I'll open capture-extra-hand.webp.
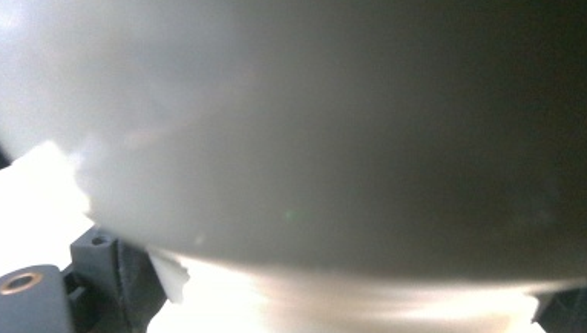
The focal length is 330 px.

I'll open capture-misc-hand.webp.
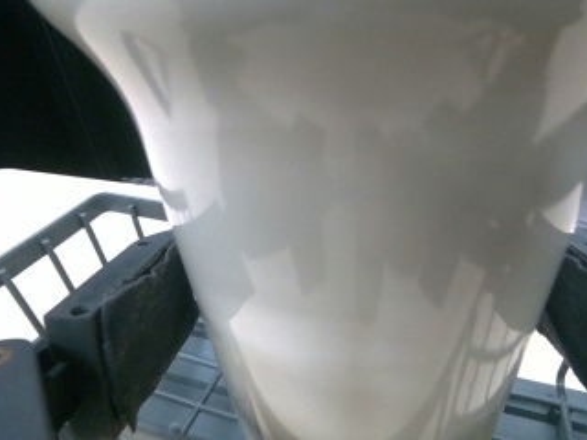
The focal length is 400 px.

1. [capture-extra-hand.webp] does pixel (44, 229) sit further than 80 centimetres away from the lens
no
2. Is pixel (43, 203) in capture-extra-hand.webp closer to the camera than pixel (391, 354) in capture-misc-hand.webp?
no
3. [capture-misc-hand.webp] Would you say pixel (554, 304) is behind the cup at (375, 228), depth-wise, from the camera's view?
yes
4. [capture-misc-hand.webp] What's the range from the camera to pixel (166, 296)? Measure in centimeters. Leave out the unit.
8.3
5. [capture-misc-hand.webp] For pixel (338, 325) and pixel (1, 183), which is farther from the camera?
pixel (1, 183)
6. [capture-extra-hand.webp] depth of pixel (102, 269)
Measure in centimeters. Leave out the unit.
6.9
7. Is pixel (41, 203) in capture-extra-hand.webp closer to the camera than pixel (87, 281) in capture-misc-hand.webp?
no
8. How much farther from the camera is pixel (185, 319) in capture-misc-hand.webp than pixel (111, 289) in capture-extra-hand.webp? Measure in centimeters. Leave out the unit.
2.2
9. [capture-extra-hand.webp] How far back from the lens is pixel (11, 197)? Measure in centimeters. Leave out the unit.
45.7
